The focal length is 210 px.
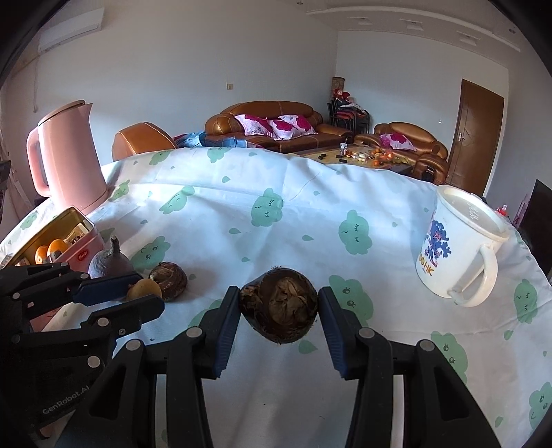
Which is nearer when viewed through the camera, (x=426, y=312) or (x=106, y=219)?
(x=426, y=312)

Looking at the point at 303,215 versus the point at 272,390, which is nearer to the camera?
the point at 272,390

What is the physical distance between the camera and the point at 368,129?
11.384 feet

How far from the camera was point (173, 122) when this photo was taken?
2026 millimetres

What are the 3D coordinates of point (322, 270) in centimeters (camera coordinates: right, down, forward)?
(4.3, 3.2, 20.6)

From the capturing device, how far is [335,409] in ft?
0.331

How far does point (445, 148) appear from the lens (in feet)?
7.884

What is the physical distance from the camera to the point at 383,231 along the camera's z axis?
0.251 m

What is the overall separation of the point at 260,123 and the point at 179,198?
2.258m

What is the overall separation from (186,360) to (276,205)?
249mm

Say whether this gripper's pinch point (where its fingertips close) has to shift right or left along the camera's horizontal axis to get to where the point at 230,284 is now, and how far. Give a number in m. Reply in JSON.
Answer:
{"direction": "left", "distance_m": 0.045}

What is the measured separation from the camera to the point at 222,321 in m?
0.085

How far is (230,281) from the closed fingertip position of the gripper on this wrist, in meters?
0.076

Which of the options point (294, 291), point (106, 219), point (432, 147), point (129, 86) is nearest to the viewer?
point (294, 291)

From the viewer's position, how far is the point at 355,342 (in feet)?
0.236

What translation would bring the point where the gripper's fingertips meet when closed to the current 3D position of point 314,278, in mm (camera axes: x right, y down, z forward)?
(33, 2, 68)

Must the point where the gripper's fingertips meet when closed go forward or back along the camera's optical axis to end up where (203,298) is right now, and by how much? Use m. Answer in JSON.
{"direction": "forward", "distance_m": 0.044}

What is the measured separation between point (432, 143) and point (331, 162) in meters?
2.446

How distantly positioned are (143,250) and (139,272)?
1.50 inches

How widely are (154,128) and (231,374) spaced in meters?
1.504

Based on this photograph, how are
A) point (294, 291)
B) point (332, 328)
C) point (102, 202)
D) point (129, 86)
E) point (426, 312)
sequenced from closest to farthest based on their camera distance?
point (332, 328) < point (294, 291) < point (426, 312) < point (102, 202) < point (129, 86)

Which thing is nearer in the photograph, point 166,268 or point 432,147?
point 166,268

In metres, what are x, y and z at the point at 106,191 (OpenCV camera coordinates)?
(-0.372, -0.100, 0.335)

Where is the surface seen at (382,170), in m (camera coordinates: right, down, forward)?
(0.158, -0.102, 0.285)

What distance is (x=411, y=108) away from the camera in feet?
8.874

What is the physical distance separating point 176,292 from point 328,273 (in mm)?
143

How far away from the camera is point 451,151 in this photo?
2518mm
